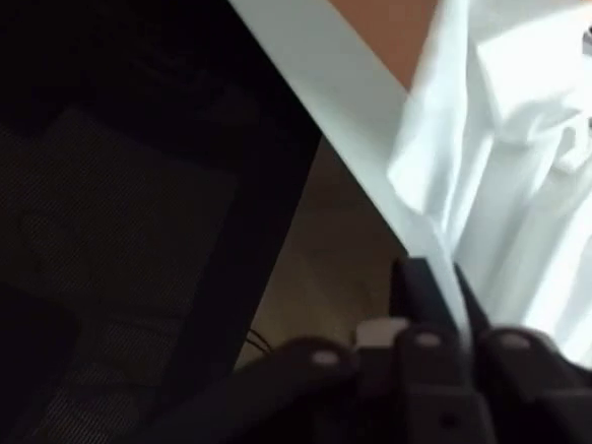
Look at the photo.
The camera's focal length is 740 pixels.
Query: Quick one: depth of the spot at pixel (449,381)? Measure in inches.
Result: About 4.5 inches.
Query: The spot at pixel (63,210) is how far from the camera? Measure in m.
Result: 0.558 meters.
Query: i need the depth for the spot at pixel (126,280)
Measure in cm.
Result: 55.3 centimeters.
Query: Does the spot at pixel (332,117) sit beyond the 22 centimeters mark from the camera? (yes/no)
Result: yes
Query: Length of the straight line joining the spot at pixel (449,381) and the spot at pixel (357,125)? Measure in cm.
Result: Estimated: 37.6 centimeters.
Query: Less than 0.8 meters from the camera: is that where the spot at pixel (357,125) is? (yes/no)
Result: yes
